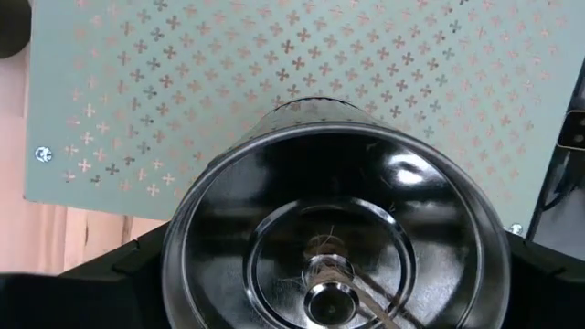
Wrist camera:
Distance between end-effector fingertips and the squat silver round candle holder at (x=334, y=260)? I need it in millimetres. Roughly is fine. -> 39
